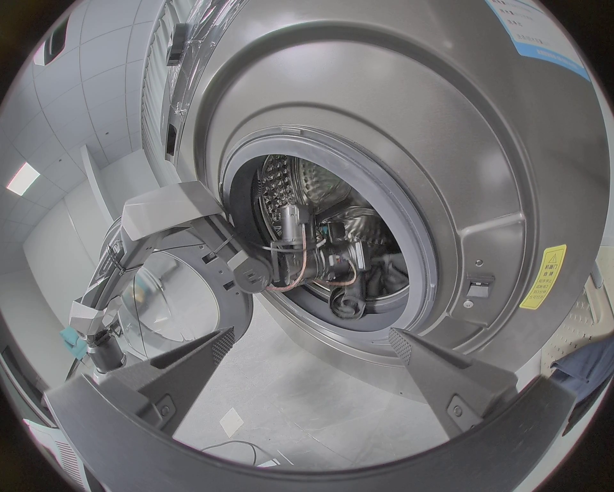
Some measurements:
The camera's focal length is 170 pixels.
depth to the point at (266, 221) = 352mm.
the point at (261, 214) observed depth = 335mm.
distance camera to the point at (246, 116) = 127mm.
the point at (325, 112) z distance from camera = 91mm.
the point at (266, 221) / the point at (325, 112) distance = 282mm.
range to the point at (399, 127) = 71mm.
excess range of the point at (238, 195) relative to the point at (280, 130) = 130mm.
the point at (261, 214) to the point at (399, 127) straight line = 301mm.
